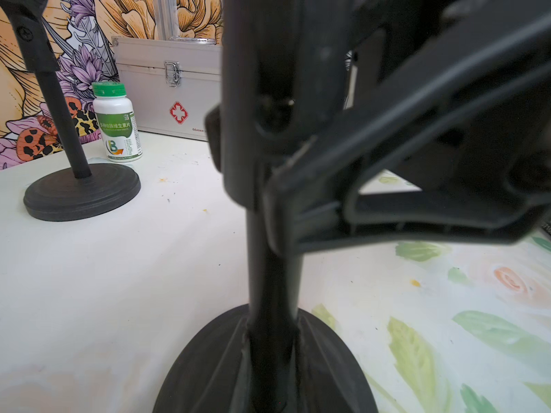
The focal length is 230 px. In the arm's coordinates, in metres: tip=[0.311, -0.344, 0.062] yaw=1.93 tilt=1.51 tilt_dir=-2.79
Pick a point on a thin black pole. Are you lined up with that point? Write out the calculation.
Thin black pole: at (47, 79)
Where the gripper would land if lowered straight down: (265, 406)
Gap right in the image ≈ -0.228 m
Gap up in the image ≈ 0.196 m
Image right, in the arm's axes = (cos(yaw), sin(yaw)) = (cos(1.93), sin(1.93)) = (-0.352, 0.936)
Image up, in the arm's axes = (-sin(yaw), cos(yaw)) = (-0.936, -0.352)
Move = gap right · image right + gap up · image up = -0.228 · (-0.352, 0.936) + 0.196 · (-0.936, -0.352) = (-0.103, -0.282) m
Target = tip + move = (0.311, -0.344) + (-0.103, -0.282) = (0.208, -0.626) m
Distance to move = √((-0.103)² + (-0.282)²) = 0.300 m
Lined up (within 0.02 m)? 0.300 ≥ 0.02, so no
